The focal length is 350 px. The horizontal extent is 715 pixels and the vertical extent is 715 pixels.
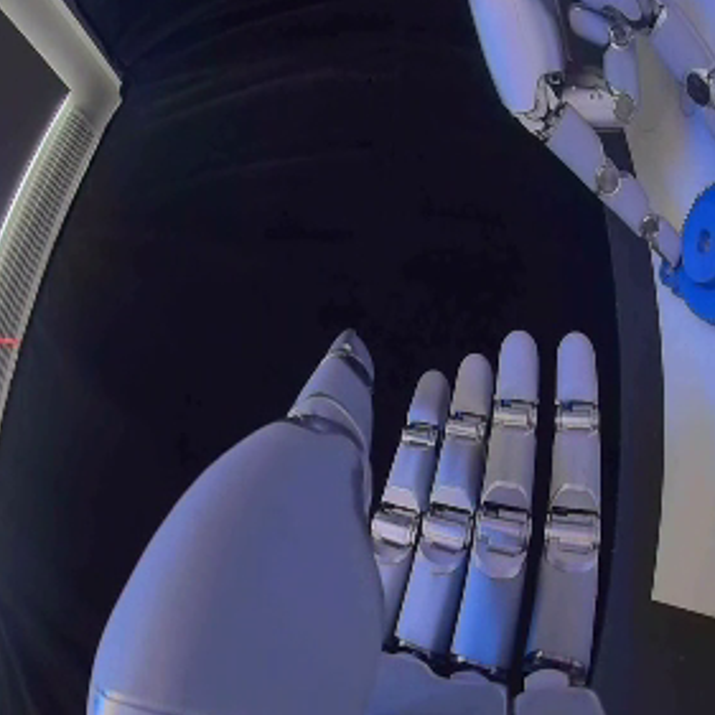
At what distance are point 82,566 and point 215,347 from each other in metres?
0.586

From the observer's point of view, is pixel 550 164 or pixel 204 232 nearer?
pixel 550 164

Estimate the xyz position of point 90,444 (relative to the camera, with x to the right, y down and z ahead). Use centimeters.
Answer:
(-69.4, 15.1, 72.0)

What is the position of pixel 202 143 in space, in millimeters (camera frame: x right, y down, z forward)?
(-436, -525, 911)

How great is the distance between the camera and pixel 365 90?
0.801 meters

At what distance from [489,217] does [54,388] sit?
1.230m

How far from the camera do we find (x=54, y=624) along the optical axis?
0.599 metres

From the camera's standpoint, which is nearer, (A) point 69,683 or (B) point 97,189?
(A) point 69,683

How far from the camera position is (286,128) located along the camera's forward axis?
0.826 metres

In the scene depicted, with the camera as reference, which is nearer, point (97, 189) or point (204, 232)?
point (204, 232)

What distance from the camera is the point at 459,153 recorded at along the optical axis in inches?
26.97

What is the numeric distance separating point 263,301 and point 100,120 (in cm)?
130.3

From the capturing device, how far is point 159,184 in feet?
3.016

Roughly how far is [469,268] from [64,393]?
109.6 centimetres

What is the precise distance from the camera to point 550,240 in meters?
0.589

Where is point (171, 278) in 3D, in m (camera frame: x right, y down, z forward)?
(-0.452, -0.173, 0.784)

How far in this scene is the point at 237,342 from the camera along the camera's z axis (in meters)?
0.680

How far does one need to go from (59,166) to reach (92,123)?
0.735ft

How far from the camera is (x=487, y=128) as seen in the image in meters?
0.691

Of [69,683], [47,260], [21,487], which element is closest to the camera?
[69,683]

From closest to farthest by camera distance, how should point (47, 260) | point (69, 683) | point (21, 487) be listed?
point (69, 683) < point (21, 487) < point (47, 260)

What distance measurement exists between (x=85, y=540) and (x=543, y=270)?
3.701 ft

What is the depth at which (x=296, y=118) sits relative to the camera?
2.716 feet
